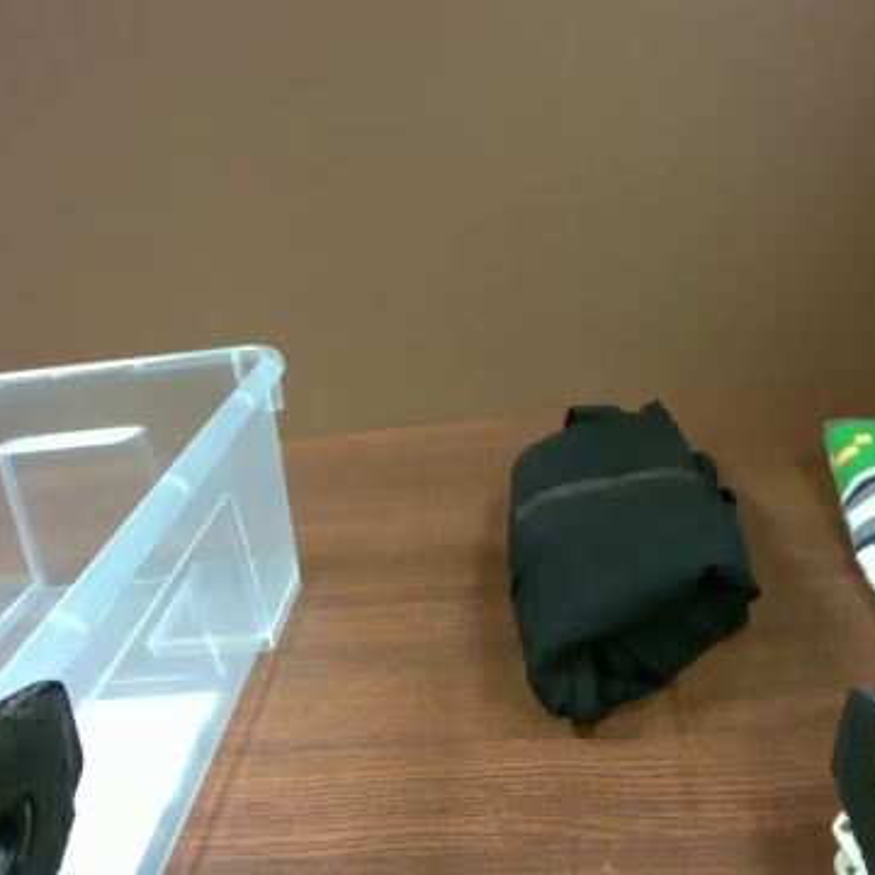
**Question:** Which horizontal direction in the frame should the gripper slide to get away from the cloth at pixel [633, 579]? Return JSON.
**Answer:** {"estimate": "left"}

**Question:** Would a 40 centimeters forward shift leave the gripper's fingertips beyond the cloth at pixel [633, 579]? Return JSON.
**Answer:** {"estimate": true}

